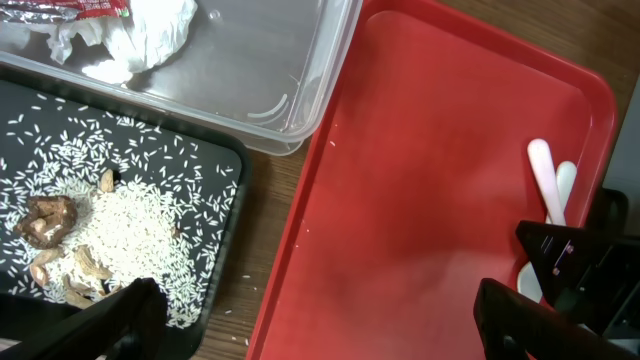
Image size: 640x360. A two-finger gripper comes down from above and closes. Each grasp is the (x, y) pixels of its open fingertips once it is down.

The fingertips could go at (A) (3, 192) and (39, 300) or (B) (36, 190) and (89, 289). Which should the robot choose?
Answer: B

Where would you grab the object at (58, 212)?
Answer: [[48, 184], [78, 291]]

